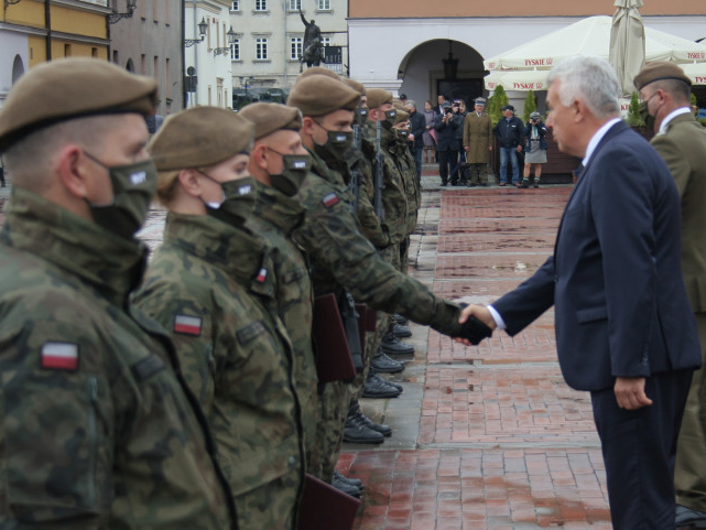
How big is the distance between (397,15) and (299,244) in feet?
102

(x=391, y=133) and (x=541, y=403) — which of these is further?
(x=391, y=133)

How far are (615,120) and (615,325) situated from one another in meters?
0.74

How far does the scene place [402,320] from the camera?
1188 cm

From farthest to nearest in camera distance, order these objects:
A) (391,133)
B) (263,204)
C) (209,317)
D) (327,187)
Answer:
(391,133)
(327,187)
(263,204)
(209,317)

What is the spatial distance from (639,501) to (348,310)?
5.80ft

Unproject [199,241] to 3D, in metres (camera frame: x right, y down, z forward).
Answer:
(-0.38, -0.06, 3.39)

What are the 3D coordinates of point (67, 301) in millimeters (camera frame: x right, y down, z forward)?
(-480, 62, 2291)

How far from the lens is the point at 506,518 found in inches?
248

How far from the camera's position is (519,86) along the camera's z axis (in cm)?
2817

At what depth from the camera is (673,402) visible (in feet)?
14.7

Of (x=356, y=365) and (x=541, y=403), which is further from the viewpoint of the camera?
(x=541, y=403)

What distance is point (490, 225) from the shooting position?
68.2 feet

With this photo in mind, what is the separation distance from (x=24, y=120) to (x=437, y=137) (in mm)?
26869

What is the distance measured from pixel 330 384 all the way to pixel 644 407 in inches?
56.2

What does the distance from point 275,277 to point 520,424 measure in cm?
450

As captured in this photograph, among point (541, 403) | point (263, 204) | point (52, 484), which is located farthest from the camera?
point (541, 403)

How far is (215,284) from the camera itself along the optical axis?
10.9 ft

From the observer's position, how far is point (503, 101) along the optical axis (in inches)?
1132

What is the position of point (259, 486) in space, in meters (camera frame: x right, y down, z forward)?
(-0.24, 0.56, 3.37)

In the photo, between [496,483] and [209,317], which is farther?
[496,483]

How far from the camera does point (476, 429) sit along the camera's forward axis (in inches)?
324

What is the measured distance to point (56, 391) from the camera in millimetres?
2228
